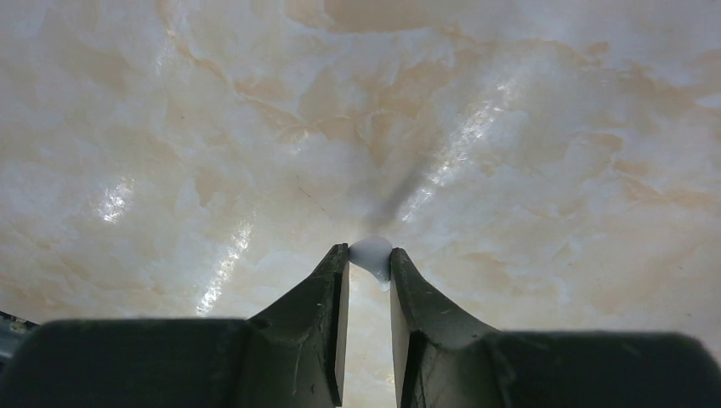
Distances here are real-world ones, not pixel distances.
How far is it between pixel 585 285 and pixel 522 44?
12.3 centimetres

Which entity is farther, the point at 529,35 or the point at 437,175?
the point at 437,175

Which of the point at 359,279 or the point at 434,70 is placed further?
the point at 359,279

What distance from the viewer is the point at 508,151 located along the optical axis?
14.3 centimetres

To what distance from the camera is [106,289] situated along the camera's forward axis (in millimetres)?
193

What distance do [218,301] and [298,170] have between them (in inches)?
3.70

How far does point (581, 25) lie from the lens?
0.386 ft

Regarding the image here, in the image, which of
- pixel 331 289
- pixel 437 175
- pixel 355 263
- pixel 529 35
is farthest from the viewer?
pixel 355 263

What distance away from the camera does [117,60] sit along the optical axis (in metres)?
0.129

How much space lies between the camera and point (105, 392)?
0.030m

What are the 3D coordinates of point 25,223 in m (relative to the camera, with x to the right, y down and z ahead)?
(-0.160, 0.009, 0.170)

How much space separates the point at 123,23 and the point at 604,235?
0.207 metres

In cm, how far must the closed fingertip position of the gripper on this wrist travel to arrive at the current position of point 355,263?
2.5

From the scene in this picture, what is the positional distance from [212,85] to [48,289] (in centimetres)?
15.8

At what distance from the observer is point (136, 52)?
12.7cm

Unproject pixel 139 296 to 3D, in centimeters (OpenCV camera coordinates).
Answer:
(-12.1, 4.9, 19.5)

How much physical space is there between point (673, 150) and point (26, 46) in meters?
0.239

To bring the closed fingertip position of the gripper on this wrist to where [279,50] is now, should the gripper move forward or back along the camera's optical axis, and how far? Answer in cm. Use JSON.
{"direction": "back", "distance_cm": 2.4}

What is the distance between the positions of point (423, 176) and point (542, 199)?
2.04 inches

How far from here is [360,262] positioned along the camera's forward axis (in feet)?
0.552

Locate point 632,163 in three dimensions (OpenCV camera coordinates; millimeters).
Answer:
(105, -16, 143)

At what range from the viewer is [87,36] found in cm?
12.5

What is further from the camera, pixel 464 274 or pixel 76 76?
pixel 464 274

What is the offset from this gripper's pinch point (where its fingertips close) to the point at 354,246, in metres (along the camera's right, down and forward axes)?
(-0.005, 0.000, 0.019)

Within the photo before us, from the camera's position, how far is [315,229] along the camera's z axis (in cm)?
16.6

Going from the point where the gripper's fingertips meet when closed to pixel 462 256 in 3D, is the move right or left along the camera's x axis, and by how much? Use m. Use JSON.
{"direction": "right", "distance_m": 0.045}

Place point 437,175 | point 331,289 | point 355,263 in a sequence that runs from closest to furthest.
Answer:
1. point 331,289
2. point 437,175
3. point 355,263
